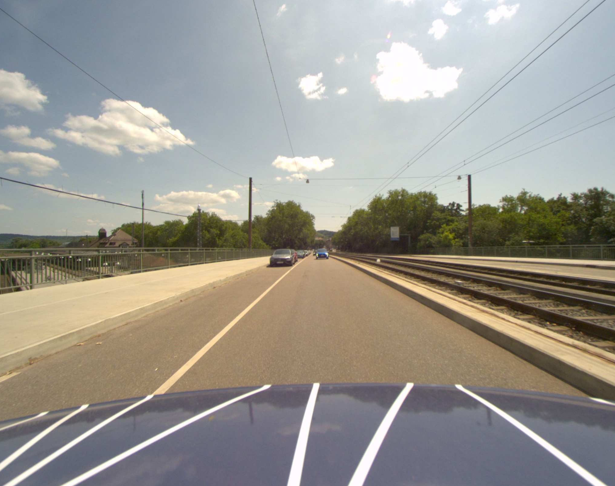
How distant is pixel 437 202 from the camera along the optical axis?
6162cm

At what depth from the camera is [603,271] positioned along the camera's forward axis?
50.0 feet

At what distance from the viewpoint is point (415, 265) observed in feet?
64.0

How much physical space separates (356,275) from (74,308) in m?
11.7

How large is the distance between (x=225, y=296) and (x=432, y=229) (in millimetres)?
60541

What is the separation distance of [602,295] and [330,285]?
8583 mm

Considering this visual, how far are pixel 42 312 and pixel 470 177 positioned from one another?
4361cm

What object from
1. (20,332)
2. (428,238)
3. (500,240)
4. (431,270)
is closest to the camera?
(20,332)

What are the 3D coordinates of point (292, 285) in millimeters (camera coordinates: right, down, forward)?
(-592, 1790, 11602)

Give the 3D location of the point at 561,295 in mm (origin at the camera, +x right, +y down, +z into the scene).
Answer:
(6646, 1367, 6977)

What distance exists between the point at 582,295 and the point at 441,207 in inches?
2443

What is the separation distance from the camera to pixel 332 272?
1798 centimetres

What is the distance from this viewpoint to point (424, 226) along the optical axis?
63.0 m

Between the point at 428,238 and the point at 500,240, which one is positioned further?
the point at 428,238

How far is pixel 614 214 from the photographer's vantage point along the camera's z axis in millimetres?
49127

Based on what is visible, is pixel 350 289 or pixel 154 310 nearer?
pixel 154 310

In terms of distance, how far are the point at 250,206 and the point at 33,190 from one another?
1186 inches

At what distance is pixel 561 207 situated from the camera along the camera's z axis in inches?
1939

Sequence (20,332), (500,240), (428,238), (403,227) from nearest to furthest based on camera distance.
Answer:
(20,332)
(500,240)
(428,238)
(403,227)

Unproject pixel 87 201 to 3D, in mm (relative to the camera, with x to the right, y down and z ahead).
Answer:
(-8762, -1665, 11434)

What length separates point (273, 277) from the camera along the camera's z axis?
14.9 meters

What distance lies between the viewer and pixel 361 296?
9010mm
